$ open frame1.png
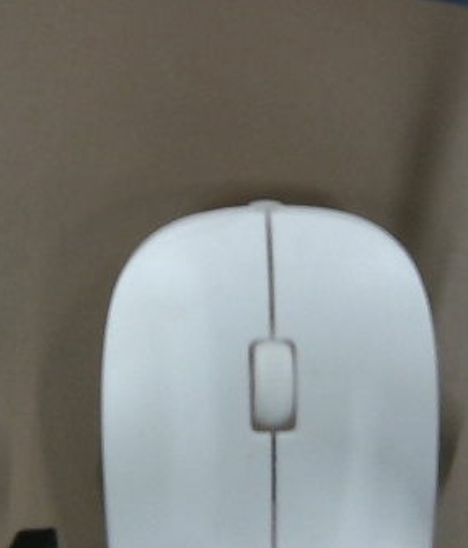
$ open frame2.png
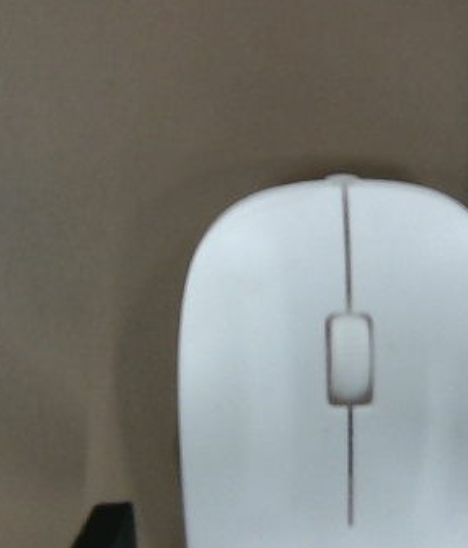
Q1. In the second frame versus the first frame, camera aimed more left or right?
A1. left

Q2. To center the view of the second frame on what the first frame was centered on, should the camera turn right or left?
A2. right

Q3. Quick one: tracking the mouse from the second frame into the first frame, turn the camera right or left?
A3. left

